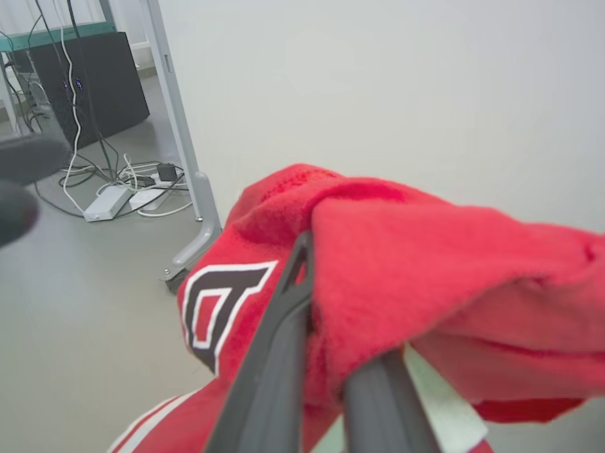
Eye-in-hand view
How far does the surface at (487,89) lie from the point of view of this shot (mm)? A rough figure will do. 463 millimetres
The surface at (96,121) is how far from the camera (mm)? A rough figure will do. 1710 millimetres
how far away is the surface at (118,425) from the camera in this shot
I need it in mm. A rough figure will do. 606 millimetres
